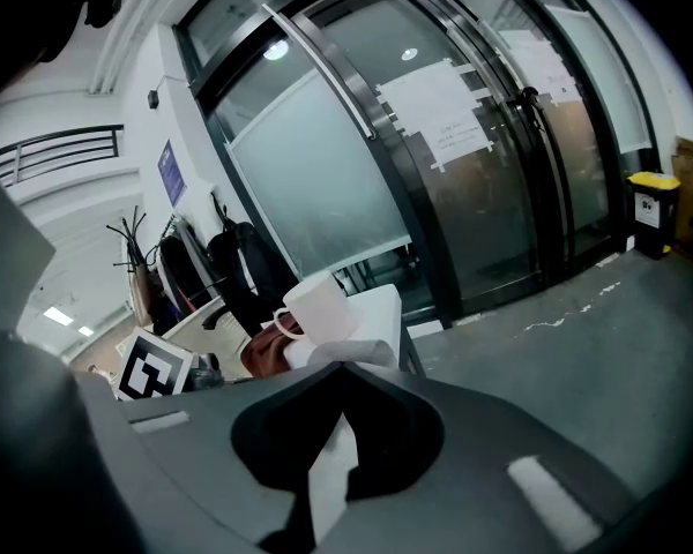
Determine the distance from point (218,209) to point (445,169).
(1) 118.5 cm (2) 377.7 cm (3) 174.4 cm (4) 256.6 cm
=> 1
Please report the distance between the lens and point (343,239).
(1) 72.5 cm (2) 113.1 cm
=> 2
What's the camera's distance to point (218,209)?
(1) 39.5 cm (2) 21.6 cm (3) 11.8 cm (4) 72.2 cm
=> 4
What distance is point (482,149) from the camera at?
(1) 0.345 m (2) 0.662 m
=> 2
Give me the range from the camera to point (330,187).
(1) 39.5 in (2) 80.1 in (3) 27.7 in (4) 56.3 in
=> 1
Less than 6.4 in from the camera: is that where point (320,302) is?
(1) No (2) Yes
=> 1
